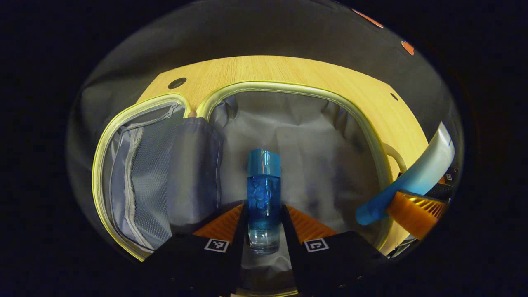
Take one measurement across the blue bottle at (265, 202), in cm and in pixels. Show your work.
True size: about 3.6 cm
Edge pixels: (247, 202), (281, 202)
Size in the image = 281 - 247 = 34 px
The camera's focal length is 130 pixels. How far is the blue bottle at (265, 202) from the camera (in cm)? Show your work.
Distance from the camera = focal length * true size / size in the image = 130 * 3.6 / 34 = 13.8 cm
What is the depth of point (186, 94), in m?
0.250
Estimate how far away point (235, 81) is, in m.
0.275
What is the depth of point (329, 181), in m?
0.167
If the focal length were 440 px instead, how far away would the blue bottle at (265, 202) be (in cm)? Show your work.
Distance from the camera = focal length * true size / size in the image = 440 * 3.6 / 34 = 46.6 cm
